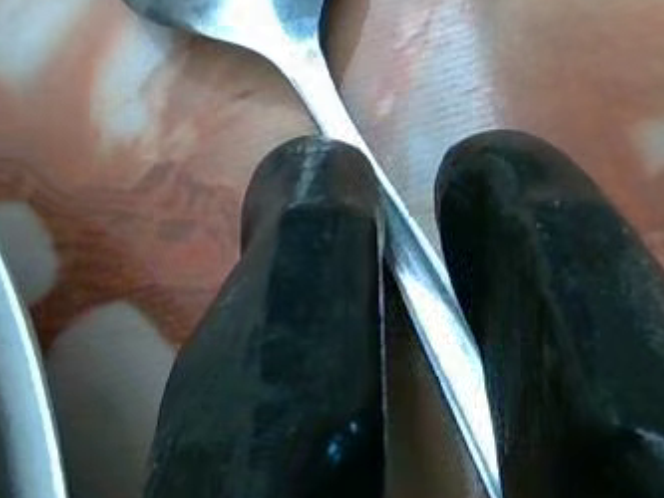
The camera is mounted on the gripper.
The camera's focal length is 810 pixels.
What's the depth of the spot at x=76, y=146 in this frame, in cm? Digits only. 12.5
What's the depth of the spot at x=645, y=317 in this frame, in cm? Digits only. 6.5
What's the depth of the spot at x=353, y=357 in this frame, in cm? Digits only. 6.3
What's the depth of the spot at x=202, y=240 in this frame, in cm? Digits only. 11.3
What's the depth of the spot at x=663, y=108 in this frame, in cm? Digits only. 10.4
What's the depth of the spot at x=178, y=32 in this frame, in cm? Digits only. 13.5
